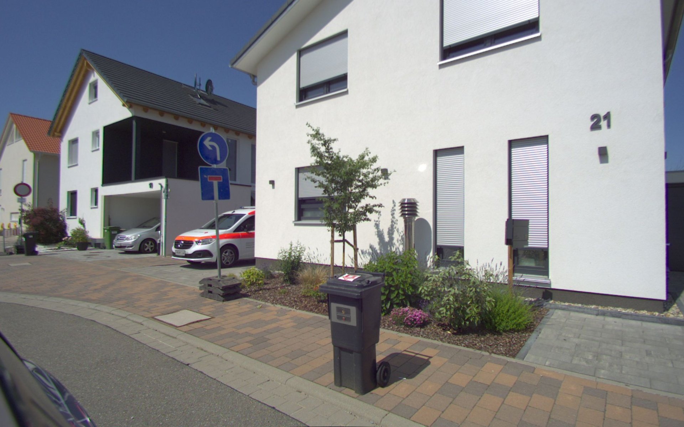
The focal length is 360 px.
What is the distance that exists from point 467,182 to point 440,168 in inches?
24.7

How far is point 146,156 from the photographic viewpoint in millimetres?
19243

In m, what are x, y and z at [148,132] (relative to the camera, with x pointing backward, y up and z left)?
(-18.39, 4.04, 9.76)

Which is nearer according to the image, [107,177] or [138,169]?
[138,169]

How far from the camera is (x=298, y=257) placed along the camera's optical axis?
758cm

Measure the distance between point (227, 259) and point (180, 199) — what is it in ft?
18.5

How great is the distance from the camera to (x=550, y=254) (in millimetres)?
5802

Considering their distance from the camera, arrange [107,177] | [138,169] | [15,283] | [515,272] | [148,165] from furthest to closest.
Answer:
[148,165] → [107,177] → [138,169] → [15,283] → [515,272]

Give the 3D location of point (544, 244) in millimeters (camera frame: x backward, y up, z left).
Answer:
(-5614, -500, -3279)

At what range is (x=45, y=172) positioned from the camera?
969 inches

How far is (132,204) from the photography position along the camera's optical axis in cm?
1860

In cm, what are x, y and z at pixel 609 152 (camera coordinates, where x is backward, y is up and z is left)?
(-512, 83, -393)

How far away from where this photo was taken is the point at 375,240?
7.57 meters

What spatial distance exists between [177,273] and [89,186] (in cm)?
1281

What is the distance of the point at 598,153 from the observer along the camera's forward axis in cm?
520

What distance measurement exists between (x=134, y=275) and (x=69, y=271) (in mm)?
2357

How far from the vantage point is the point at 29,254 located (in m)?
14.1

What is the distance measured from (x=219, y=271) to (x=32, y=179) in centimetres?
2302

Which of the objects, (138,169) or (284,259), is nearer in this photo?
(284,259)

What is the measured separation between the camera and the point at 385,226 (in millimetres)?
7429

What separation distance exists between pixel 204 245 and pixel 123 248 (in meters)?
6.52

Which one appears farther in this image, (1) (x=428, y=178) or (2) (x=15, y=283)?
(2) (x=15, y=283)

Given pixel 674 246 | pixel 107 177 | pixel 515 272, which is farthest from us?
pixel 107 177
